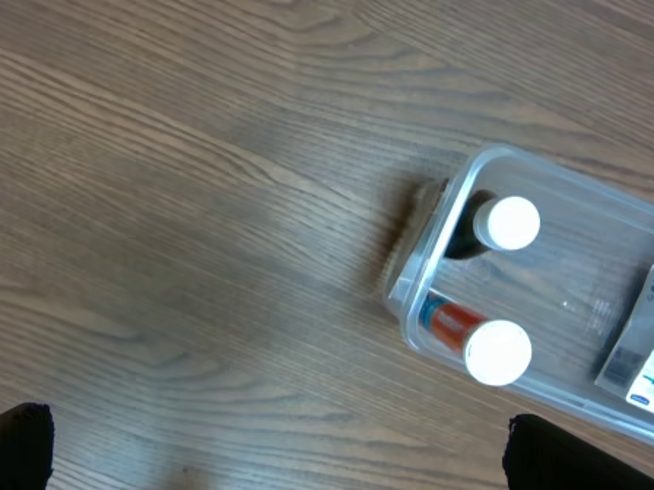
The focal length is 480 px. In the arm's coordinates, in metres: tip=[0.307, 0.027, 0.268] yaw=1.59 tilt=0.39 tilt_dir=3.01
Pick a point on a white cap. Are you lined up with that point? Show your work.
White cap: pixel (507, 220)
Where the gripper would land: (253, 282)
Gap right in the image ≈ 0.137 m
Gap up in the image ≈ 0.047 m
Image right, in the arm's axes = (cos(yaw), sin(yaw)) = (cos(1.59), sin(1.59)) = (-0.019, 1.000)
Image up, in the arm's axes = (-sin(yaw), cos(yaw)) = (-1.000, -0.019)
Move = gap right × image right + gap up × image up = 0.137 × (-0.019, 1.000) + 0.047 × (-1.000, -0.019) = (-0.050, 0.136) m
Target = tip + move = (0.307, 0.027) + (-0.050, 0.136) = (0.257, 0.163) m
Length of the move = √((-0.050)² + 0.136²) = 0.145 m
Lined up (within 0.02 m)? 0.145 ≥ 0.02, so no
